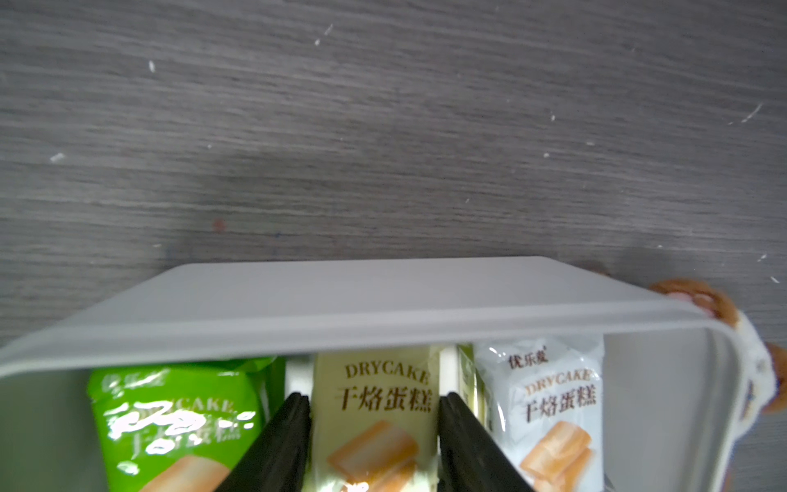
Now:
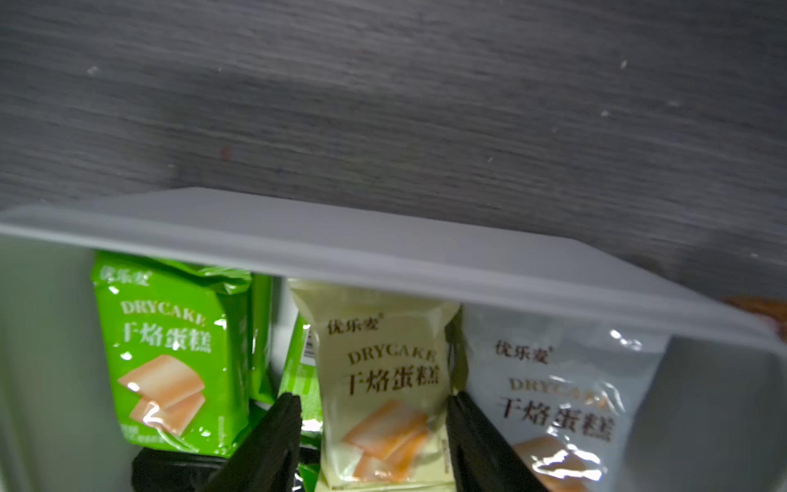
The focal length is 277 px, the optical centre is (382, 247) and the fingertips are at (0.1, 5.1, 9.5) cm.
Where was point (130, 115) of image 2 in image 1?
[105, 200]
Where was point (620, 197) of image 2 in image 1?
[567, 217]
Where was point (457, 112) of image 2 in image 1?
[436, 165]
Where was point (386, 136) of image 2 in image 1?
[378, 191]
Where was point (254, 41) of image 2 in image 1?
[244, 118]
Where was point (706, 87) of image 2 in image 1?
[608, 130]
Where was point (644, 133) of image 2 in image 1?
[575, 167]
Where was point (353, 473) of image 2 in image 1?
out of view
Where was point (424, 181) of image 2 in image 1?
[415, 225]
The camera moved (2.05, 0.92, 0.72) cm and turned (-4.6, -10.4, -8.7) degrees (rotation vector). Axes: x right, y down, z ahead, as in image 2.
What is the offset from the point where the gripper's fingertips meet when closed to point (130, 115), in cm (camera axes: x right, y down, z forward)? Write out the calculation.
Match in image 1: (105, 200)
Lens distortion: small
Without the rotation = (105, 200) rotated by (4.6, 10.4, 8.7) degrees = (197, 152)
Shift in x = 197 - 130 = 67 px
Pixels from centre = 197 - 382 = -185 px
Depth = (focal length · move right - pixels from centre · move ahead) / shift = (277 · 2.05 - (-185) · 0.72) / 67 = (567.85 - (-133.2)) / 67 = 701.05 / 67 = 10.5 cm
Right of the camera ≈ -9.6 cm
Down from the camera ≈ -4.7 cm
From the fingertips = (right, down, depth) - fingertips = (-9.6, -4.7, 10.5) - (0.1, 5.1, 9.5) = (-9.7, -9.8, 1.0) cm
If I closed now, would that point be between the fingertips? no
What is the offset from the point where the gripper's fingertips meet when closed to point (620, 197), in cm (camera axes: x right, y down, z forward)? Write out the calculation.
Match in image 1: (567, 217)
Lens distortion: small
Without the rotation = (567, 217) rotated by (4.6, 10.4, 8.7) degrees = (658, 225)
Shift in x = 658 - 620 = 38 px
Pixels from centre = 658 - 382 = 276 px
Depth = (focal length · move right - pixels from centre · move ahead) / shift = (277 · 2.05 - 276 · 0.72) / 38 = (567.85 - 198.72) / 38 = 369.13 / 38 = 9.7 cm
Right of the camera ≈ 8.4 cm
Down from the camera ≈ -1.6 cm
From the fingertips = (right, down, depth) - fingertips = (8.4, -1.6, 9.7) - (0.1, 5.1, 9.5) = (8.3, -6.7, 0.2) cm
If I closed now, would that point be between the fingertips? no
